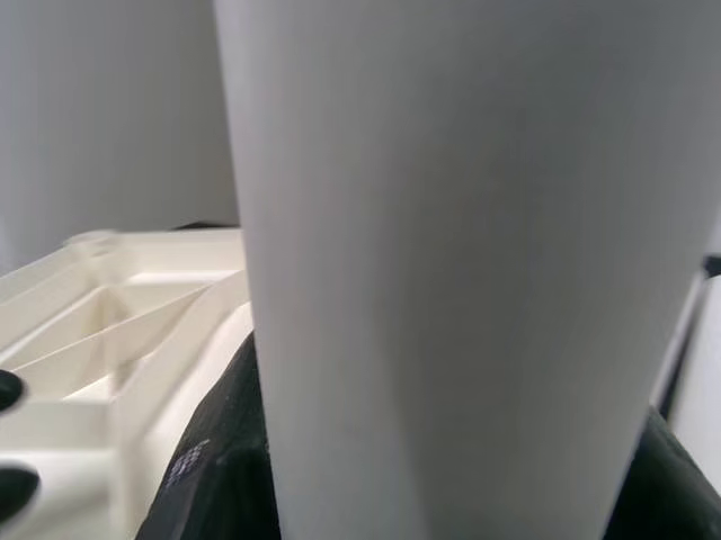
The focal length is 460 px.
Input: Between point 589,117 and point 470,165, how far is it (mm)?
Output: 12mm.
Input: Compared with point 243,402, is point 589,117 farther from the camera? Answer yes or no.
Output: No.
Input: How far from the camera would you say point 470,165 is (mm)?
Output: 46mm.
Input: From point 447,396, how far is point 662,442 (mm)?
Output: 34mm.
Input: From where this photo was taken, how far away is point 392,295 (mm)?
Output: 51mm.
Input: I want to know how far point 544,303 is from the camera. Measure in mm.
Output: 50mm.
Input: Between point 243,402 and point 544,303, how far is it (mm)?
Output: 43mm.
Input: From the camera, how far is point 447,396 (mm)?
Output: 55mm.
